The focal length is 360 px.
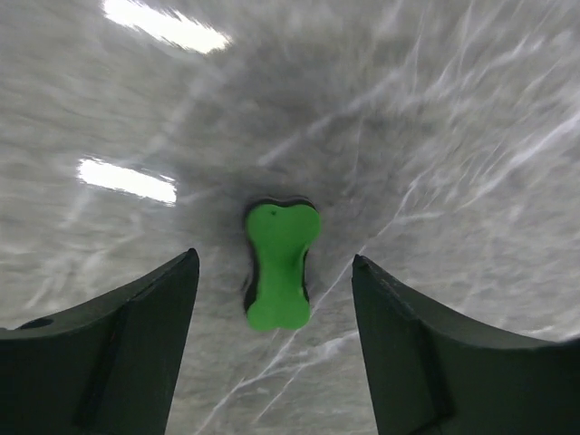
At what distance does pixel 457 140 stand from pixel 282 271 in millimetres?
117

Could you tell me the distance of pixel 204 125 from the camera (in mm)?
170

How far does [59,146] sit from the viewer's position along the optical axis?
0.17 m

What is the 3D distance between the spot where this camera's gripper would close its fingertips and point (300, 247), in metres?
0.03

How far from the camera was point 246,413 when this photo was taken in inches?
9.68

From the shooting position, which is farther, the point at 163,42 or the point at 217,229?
the point at 217,229

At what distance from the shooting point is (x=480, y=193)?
8.04 inches

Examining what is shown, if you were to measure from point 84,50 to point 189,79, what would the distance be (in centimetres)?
4.5

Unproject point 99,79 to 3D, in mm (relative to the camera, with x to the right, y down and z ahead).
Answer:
(-85, -63, 157)

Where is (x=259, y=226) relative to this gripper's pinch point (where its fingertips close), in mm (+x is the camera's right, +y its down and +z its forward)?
(-8, -15, 24)

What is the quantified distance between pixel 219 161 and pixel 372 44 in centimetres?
9.2

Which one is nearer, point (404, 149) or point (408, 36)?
point (408, 36)

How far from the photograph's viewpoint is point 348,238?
0.20 meters

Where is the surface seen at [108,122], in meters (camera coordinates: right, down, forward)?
(-0.084, -0.045, 0.164)

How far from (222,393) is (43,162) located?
17.5 centimetres

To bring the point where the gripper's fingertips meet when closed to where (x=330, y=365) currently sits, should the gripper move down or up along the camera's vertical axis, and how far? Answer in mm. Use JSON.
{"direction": "down", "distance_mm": 81}

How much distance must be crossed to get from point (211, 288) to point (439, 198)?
0.14m

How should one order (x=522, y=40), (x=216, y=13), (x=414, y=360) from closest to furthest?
(x=414, y=360) < (x=216, y=13) < (x=522, y=40)

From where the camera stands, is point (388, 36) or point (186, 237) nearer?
point (388, 36)

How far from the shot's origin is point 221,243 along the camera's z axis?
19.5 centimetres

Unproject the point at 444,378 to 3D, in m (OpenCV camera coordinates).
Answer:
(0.028, 0.028, 0.063)

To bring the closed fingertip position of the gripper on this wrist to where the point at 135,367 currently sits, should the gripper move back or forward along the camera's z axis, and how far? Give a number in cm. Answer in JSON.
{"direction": "back", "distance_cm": 6.1}

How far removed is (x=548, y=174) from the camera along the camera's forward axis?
0.21 meters

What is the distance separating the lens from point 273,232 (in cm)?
17.5

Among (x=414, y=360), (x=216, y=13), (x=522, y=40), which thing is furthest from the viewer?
(x=522, y=40)

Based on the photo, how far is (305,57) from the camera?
165 millimetres

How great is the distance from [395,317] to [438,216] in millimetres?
134
